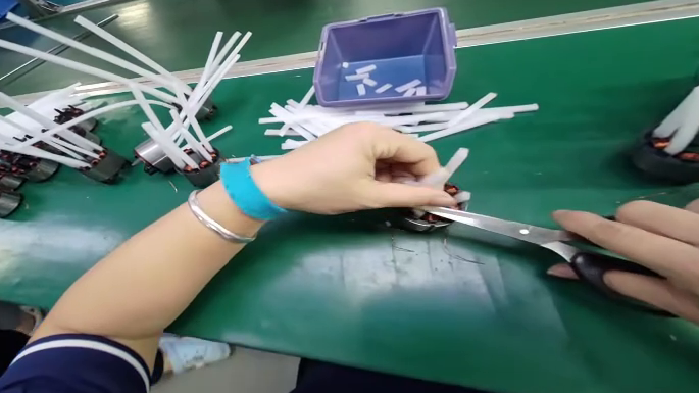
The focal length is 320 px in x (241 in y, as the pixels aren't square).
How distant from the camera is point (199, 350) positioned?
2.895ft

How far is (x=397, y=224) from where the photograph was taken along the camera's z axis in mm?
294

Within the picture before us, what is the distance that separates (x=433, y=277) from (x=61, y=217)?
41.2cm

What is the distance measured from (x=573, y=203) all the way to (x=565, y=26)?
254mm

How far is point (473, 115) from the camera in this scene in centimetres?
32.6

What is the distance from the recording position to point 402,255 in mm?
283

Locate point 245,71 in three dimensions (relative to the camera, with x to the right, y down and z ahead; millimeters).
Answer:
(-136, -222, 388)

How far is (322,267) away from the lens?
0.28 metres

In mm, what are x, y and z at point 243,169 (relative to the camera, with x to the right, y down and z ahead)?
(-67, -22, 193)

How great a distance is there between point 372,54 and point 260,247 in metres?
0.31

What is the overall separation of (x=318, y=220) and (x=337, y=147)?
0.463 feet

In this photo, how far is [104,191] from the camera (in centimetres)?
33.8

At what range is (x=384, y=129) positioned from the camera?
7.58 inches

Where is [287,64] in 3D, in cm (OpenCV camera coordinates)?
(-8.2, -23.9, 41.0)

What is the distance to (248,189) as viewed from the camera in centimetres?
18.3

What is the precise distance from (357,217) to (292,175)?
128 millimetres

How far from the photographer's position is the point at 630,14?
373mm
